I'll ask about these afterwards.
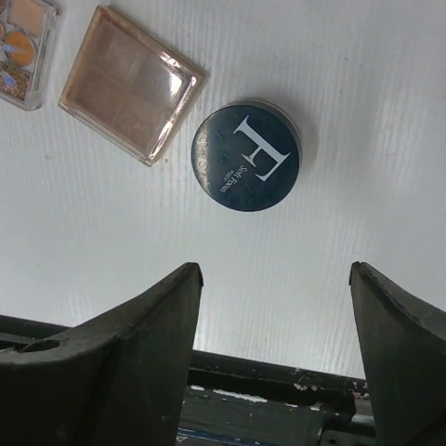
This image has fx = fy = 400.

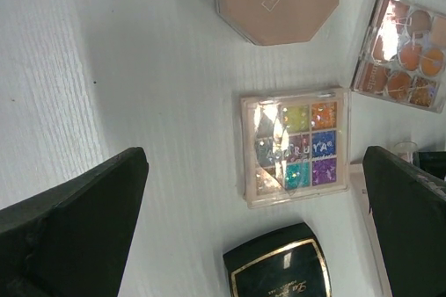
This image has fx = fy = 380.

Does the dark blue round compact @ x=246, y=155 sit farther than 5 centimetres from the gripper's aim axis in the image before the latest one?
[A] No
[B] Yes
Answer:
A
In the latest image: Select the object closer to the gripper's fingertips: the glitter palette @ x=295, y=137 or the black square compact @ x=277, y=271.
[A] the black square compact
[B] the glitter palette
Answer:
B
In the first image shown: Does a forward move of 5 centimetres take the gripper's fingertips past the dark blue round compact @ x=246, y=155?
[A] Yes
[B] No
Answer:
B
